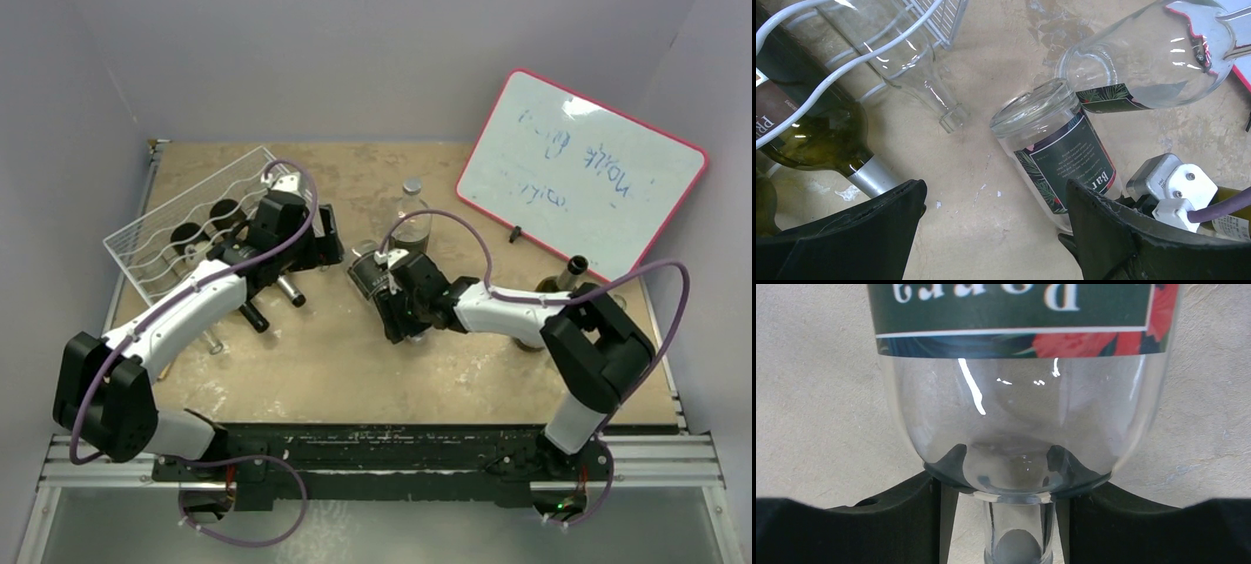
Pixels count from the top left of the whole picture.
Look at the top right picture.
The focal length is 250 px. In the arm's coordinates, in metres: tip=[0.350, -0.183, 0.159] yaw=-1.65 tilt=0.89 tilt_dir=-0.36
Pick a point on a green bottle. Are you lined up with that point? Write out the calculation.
Green bottle: pixel (809, 129)
Going straight down, the gripper lands at: (957, 164)
Gap right in the image: about -0.118 m
Gap up in the image: about 0.034 m
Image right, in the arm's axes = (cos(yaw), sin(yaw)) = (cos(-1.65), sin(-1.65)) = (-0.079, -0.997)
Image up, in the arm's axes = (-sin(yaw), cos(yaw)) = (0.997, -0.079)
Move = gap right * image right + gap up * image up = -0.118 * (-0.079, -0.997) + 0.034 * (0.997, -0.079) = (0.043, 0.115) m
Target = tip + move = (0.350, -0.183) + (0.043, 0.115) = (0.393, -0.068) m
Length of the move = sqrt(0.043^2 + 0.115^2) = 0.123 m
Lined up (within 0.02 m)? 0.123 >= 0.02, so no
